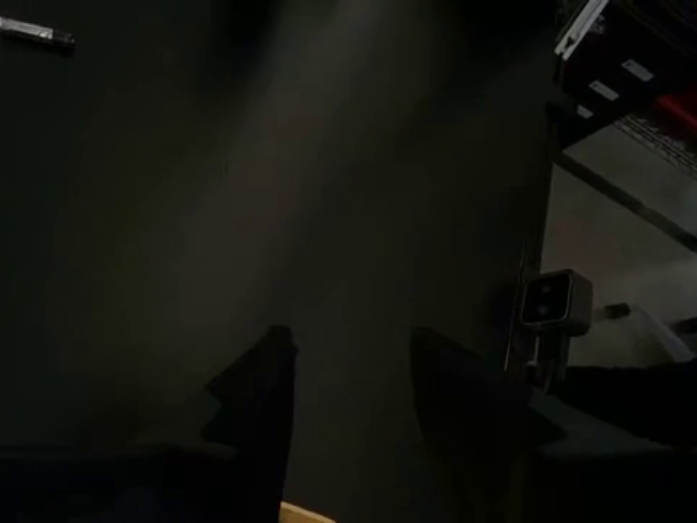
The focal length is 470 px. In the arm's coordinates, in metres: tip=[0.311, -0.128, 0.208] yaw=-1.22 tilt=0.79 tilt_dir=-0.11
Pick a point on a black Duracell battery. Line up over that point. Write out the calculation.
Black Duracell battery: pixel (50, 37)
Going straight down, the gripper lands at: (184, 399)
Error right in the image ≈ -0.111 m
Error up in the image ≈ 0.227 m
Image right, in the arm's axes = (cos(yaw), sin(yaw)) = (cos(-1.22), sin(-1.22)) = (0.344, -0.939)
Image up, in the arm's axes = (-sin(yaw), cos(yaw)) = (0.939, 0.344)
Move = error right * image right + error up * image up = -0.111 * (0.344, -0.939) + 0.227 * (0.939, 0.344) = (0.175, 0.182) m
Target = tip + move = (0.311, -0.128) + (0.175, 0.182) = (0.486, 0.054) m
Length of the move = sqrt(0.175^2 + 0.182^2) = 0.252 m
Already lined up (within 0.02 m)? 0.252 >= 0.02, so no
